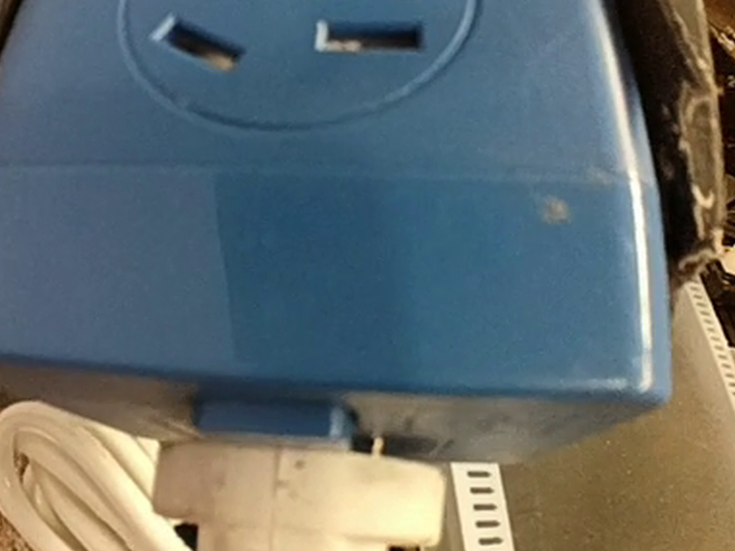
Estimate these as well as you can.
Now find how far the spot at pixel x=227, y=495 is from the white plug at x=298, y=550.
around 0.9 cm
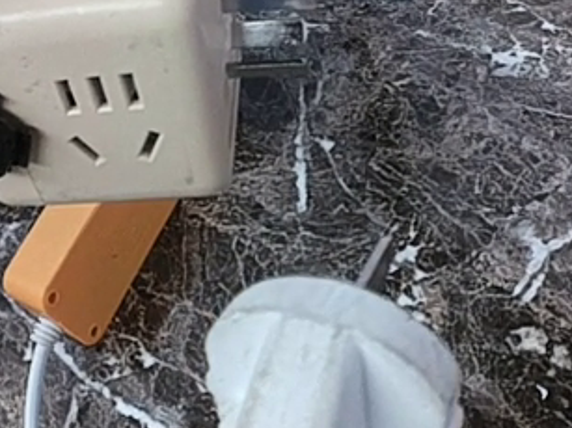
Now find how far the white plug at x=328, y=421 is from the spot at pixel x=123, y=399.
around 23.7 cm
